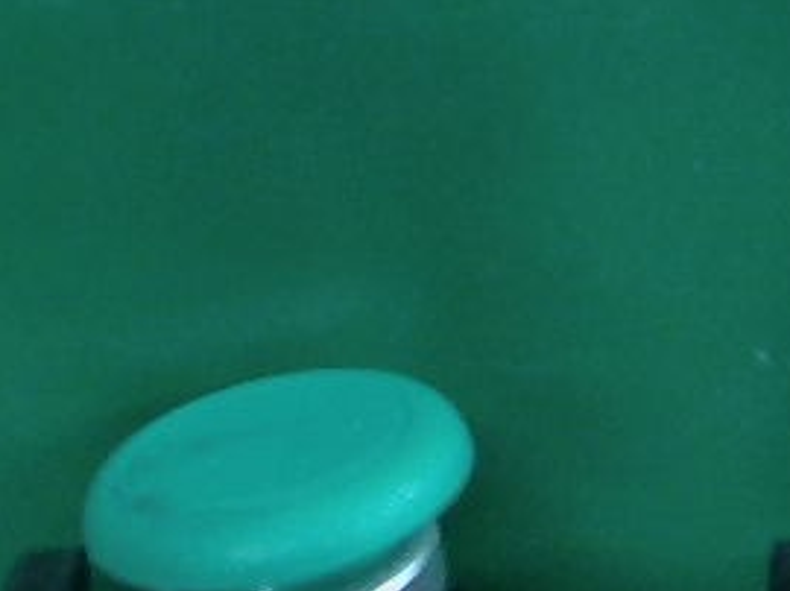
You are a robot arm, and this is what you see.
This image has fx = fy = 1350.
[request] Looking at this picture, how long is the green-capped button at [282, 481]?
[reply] 4.1 cm or so.
